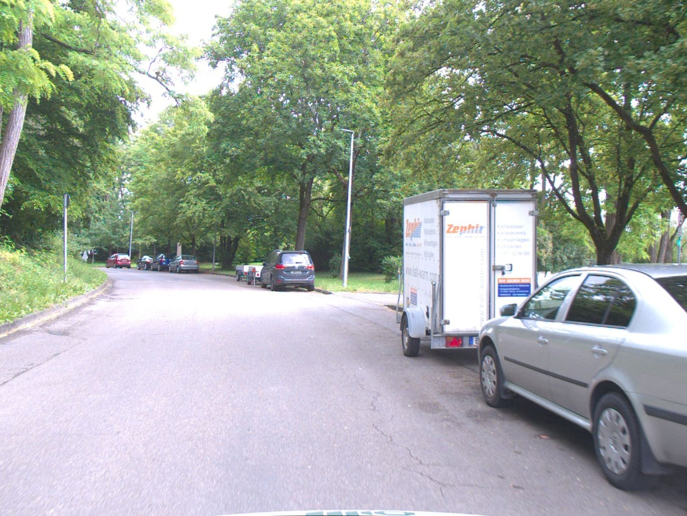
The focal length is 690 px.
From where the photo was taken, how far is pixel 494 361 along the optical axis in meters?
7.28

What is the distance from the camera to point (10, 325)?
12359mm

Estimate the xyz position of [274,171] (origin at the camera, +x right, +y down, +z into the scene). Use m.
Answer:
(-3.93, -4.69, 39.35)

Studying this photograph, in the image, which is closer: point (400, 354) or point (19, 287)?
point (400, 354)

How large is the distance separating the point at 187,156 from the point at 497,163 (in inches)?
1657

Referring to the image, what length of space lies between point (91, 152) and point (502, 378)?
24.2 meters

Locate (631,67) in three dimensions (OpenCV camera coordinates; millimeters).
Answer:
(3246, -2046, 7900)

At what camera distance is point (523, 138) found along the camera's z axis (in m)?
15.8

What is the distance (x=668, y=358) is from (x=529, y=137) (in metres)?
11.6

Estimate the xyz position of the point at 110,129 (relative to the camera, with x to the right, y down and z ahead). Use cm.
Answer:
(-1007, -528, 2958)

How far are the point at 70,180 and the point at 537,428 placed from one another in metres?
24.1

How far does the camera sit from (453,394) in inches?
308

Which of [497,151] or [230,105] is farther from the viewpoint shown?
[230,105]

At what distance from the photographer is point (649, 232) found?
3121cm

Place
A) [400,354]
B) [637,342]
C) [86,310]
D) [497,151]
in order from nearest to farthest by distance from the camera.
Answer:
[637,342] < [400,354] < [86,310] < [497,151]

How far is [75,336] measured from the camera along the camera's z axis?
1226cm

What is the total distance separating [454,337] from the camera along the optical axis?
9623mm

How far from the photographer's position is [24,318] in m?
13.3

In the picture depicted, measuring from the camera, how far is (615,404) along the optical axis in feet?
15.9

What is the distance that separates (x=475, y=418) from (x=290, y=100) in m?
25.1

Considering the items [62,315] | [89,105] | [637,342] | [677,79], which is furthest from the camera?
[89,105]

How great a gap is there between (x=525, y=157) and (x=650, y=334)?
42.6ft
